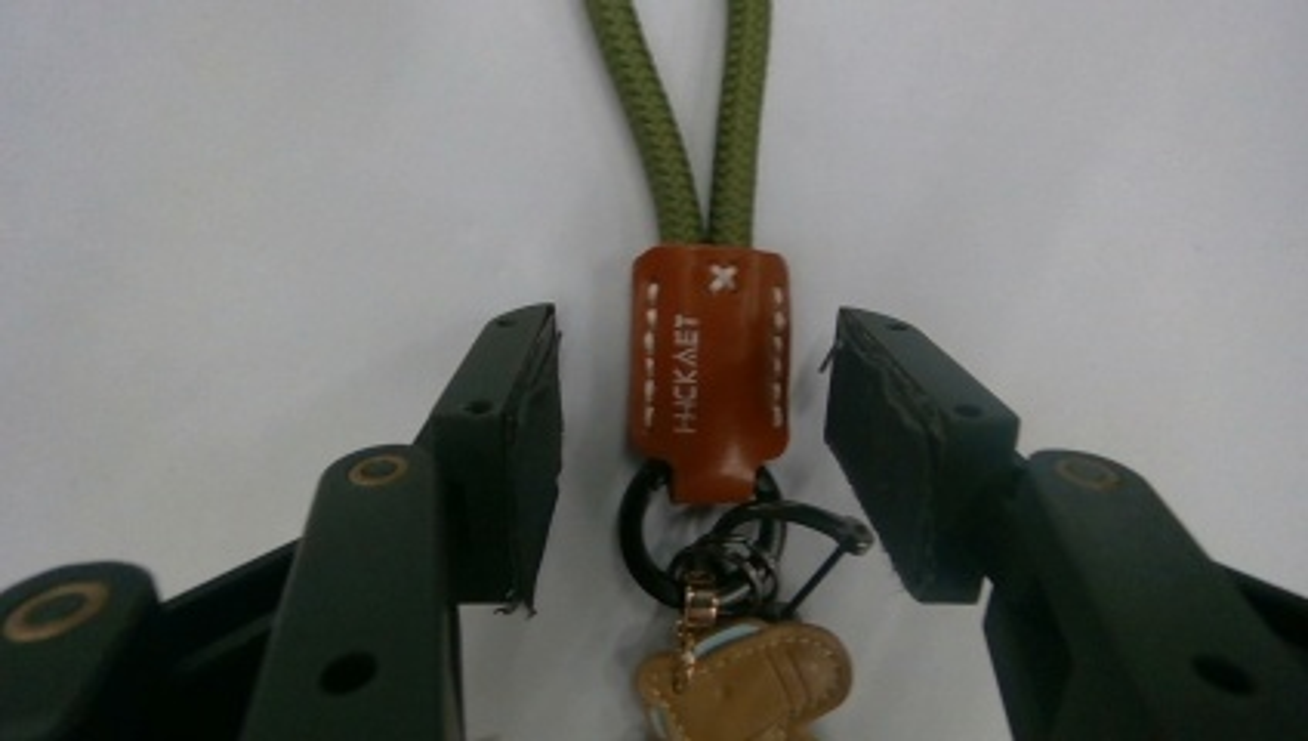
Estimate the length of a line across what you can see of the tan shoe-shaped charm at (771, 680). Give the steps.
Real size: about 3.6 cm
Edge pixels: (637, 680), (849, 680)
Apparent size = 849 - 637 = 212 px
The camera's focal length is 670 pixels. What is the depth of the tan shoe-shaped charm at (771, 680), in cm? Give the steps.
Distance = focal length * real size / apparent size = 670 * 3.6 / 212 = 11.4 cm
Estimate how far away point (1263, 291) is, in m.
0.137
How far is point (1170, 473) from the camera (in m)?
0.137
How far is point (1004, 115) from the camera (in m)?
0.123
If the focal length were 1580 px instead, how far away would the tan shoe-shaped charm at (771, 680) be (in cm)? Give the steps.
Distance = focal length * real size / apparent size = 1580 * 3.6 / 212 = 26.8 cm
